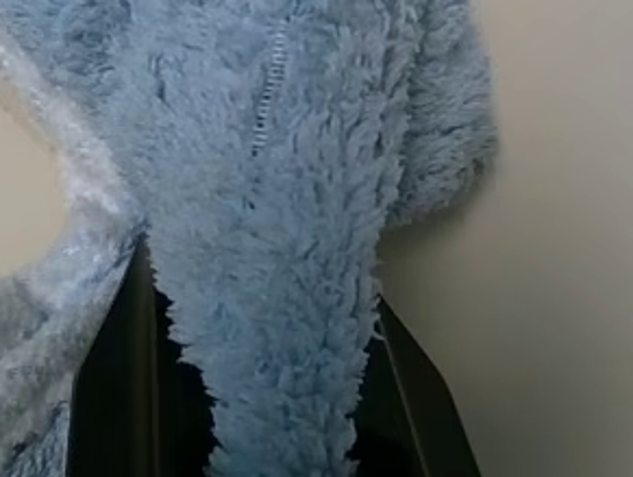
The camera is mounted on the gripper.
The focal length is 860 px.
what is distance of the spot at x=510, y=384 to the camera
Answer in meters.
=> Roughly 0.163 meters.
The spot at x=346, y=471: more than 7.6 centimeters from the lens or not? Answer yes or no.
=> Yes.
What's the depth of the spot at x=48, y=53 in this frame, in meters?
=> Roughly 0.120 meters.
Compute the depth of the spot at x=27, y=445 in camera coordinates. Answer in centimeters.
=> Roughly 10.8 centimeters.
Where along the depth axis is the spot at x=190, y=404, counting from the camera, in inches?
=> Roughly 3.7 inches.
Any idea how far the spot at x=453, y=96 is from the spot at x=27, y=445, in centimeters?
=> Roughly 7.7 centimeters.
